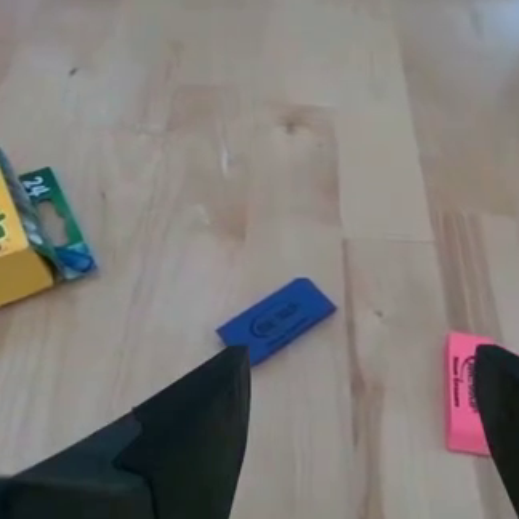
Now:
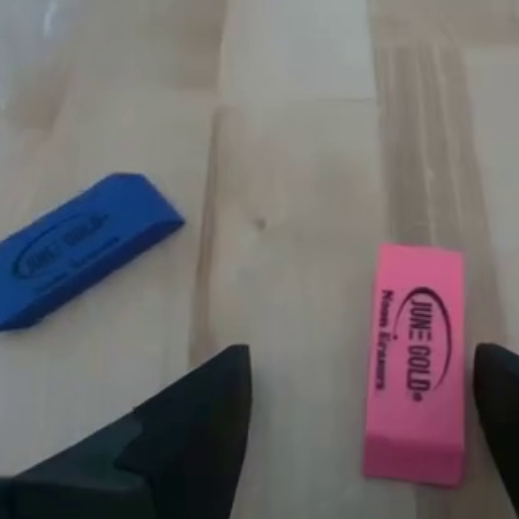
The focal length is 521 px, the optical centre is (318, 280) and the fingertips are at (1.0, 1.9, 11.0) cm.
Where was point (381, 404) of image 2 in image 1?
[458, 414]
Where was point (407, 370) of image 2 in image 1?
[469, 397]
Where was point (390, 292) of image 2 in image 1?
[456, 357]
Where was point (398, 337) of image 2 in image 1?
[463, 380]
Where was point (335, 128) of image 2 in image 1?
[413, 259]
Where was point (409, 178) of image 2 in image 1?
[456, 292]
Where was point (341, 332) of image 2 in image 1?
[430, 377]
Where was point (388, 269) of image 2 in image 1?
[454, 346]
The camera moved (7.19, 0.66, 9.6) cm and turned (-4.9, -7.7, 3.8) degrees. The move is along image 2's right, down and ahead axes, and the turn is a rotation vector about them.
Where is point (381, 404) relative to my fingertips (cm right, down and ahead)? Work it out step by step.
In image 1: (458, 414)
Lens distortion: small
With the camera's turn undone = (458, 414) rotated by (4.9, 7.7, -3.8) degrees = (541, 360)
Disparity in x = 541 − 381 = 160 px
Pixels from centre = 541 − 318 = 223 px
Depth = (focal length × move right − pixels from centre × move ahead) / disparity = (521 × 7.19 − 223 × 9.6) / 160 = (3745.99 − 2140.8) / 160 = 1605.19 / 160 = 10.0 cm
Right of the camera = (x − centre x) × depth / focal length = (381 − 318) × 10.0 / 521 = 1.2 cm
Down from the camera = (y − centre y) × depth / focal length = (404 − 280) × 10.0 / 521 = 2.4 cm
Offset = (right, down, depth) − fingertips = (1.2, 2.4, 10.0) − (1.0, 1.9, 11.0) = (0.2, 0.5, -1.0) cm
Is that point where the fingertips would close? yes
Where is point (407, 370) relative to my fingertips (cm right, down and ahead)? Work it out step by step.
In image 1: (469, 397)
Lens distortion: small
With the camera's turn undone = (469, 397) rotated by (4.9, 7.7, -3.8) degrees = (552, 343)
Disparity in x = 552 − 407 = 145 px
Pixels from centre = 552 − 318 = 234 px
Depth = (focal length × move right − pixels from centre × move ahead) / disparity = (521 × 7.19 − 234 × 9.6) / 145 = (3745.99 − 2246.4) / 145 = 1499.59 / 145 = 10.3 cm
Right of the camera = (x − centre x) × depth / focal length = (407 − 318) × 10.3 / 521 = 1.8 cm
Down from the camera = (y − centre y) × depth / focal length = (370 − 280) × 10.3 / 521 = 1.8 cm
Offset = (right, down, depth) − fingertips = (1.8, 1.8, 10.3) − (1.0, 1.9, 11.0) = (0.8, -0.1, -0.7) cm
Is that point where the fingertips would close? yes
